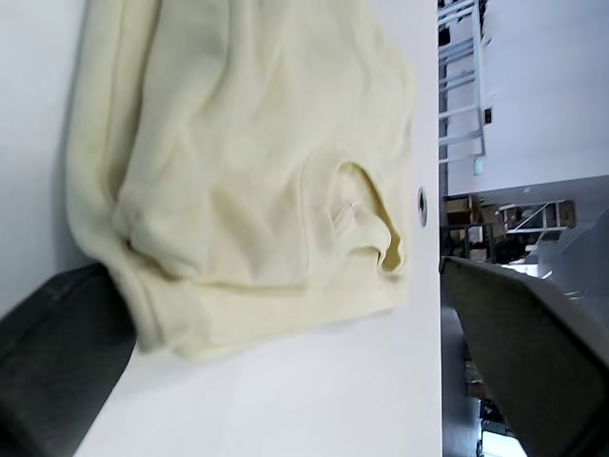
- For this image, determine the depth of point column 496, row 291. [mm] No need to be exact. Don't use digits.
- seventy-two millimetres
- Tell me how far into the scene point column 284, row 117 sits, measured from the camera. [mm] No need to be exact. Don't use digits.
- one hundred thirty-four millimetres
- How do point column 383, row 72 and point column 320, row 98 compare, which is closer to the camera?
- point column 320, row 98
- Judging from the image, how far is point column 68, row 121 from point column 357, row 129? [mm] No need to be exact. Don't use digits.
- one hundred sixty-three millimetres
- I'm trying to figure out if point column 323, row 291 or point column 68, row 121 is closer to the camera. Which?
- point column 68, row 121
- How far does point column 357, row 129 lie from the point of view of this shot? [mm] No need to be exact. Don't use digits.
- one hundred ninety-nine millimetres
